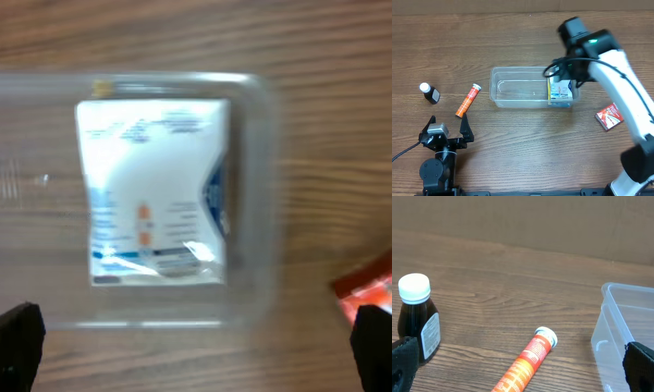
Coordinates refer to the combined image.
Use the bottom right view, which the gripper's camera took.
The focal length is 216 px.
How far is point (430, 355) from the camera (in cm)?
27.2
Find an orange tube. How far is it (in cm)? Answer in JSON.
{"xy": [527, 362], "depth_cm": 25.0}
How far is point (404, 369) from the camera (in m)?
0.085
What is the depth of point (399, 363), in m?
0.081
